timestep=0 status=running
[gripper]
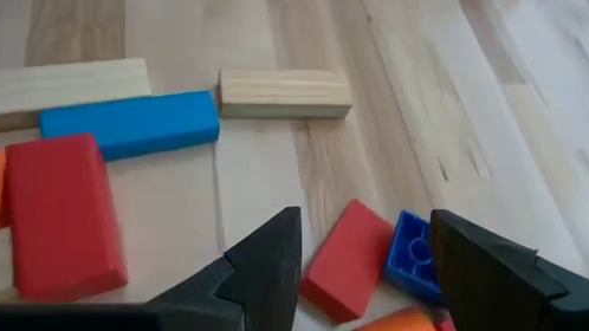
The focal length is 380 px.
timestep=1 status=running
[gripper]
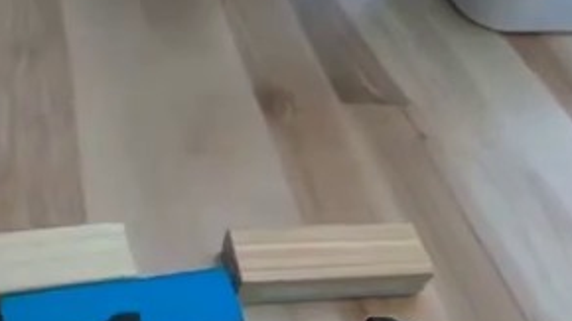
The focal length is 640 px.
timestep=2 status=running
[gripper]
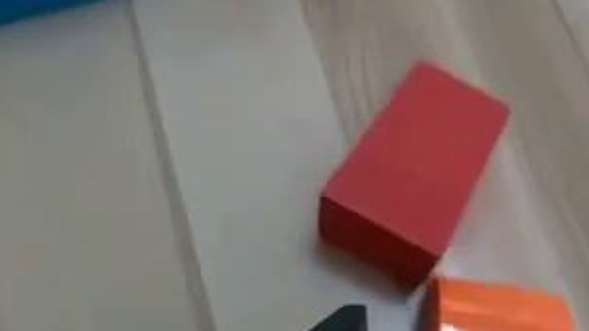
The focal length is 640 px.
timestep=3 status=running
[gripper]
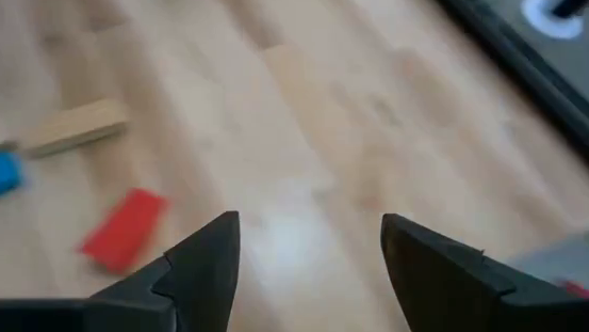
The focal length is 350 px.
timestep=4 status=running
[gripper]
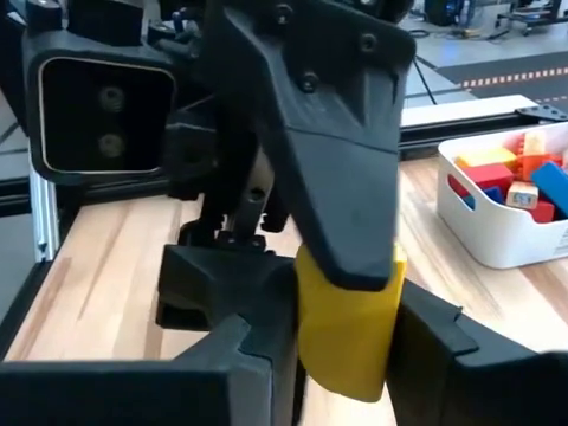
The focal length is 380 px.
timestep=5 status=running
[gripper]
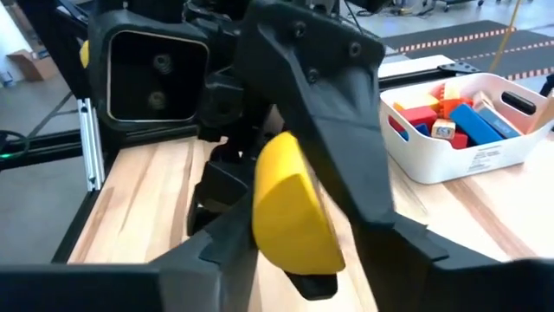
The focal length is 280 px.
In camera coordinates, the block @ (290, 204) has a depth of 78 millimeters.
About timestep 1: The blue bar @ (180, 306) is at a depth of 202 millimeters.
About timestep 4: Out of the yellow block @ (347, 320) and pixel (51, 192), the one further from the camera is pixel (51, 192).
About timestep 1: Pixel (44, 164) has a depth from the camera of 251 millimeters.
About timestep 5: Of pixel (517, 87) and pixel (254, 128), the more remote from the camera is pixel (517, 87).
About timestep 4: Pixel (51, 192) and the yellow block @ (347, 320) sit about 506 millimeters from each other.
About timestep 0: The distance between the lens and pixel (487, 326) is 70 millimeters.
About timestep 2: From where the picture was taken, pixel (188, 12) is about 189 millimeters away.
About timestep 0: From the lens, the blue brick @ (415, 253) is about 185 millimeters away.
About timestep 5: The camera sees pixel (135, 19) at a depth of 114 millimeters.
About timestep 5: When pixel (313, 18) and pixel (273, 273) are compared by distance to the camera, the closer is pixel (313, 18).
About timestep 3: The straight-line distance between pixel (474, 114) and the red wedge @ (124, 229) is 323 millimeters.
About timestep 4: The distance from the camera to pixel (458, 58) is 3659 millimeters.
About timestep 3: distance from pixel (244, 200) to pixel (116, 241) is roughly 94 millimeters
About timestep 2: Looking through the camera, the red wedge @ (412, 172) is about 148 millimeters away.
